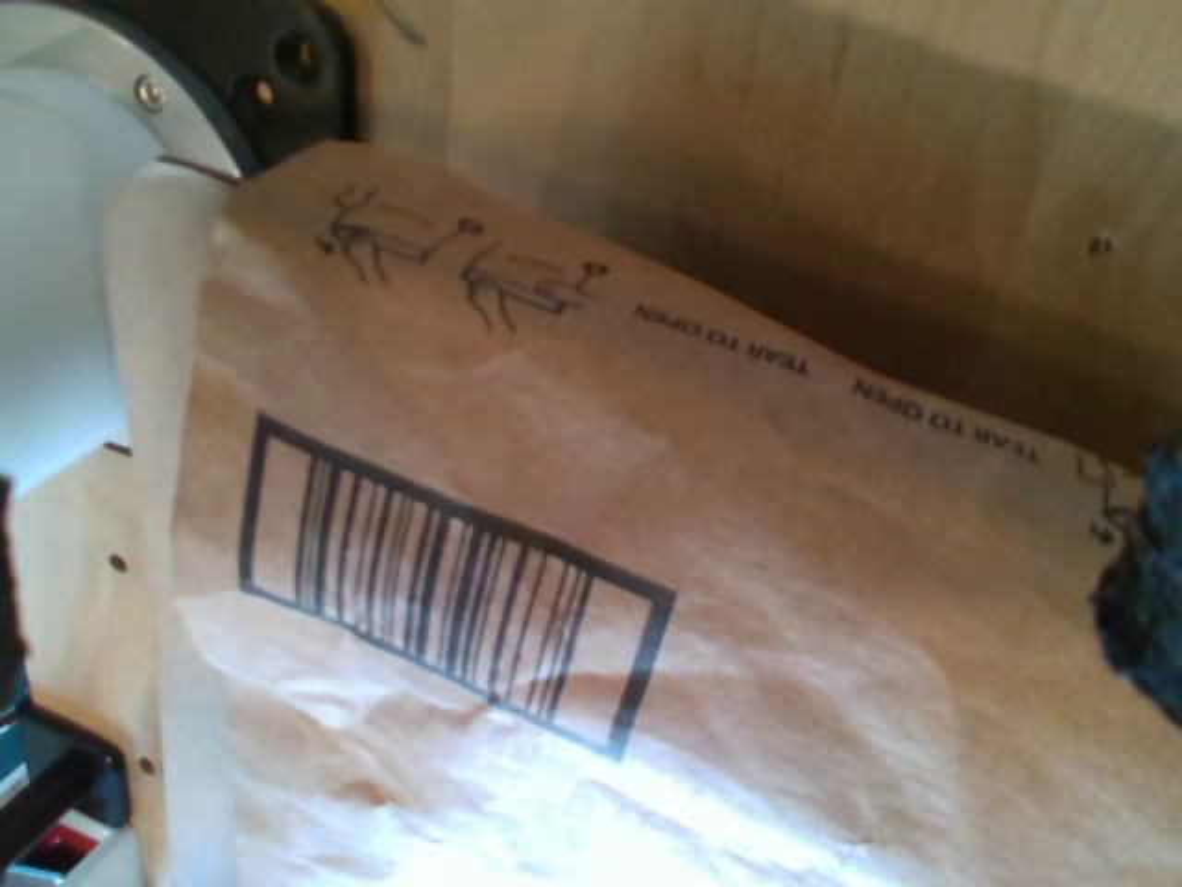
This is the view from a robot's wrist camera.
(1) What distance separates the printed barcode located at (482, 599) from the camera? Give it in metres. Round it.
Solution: 0.18 metres
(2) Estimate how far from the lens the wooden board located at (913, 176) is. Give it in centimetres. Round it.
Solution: 23 centimetres
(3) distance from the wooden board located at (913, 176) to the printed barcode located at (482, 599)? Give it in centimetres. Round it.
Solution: 12 centimetres
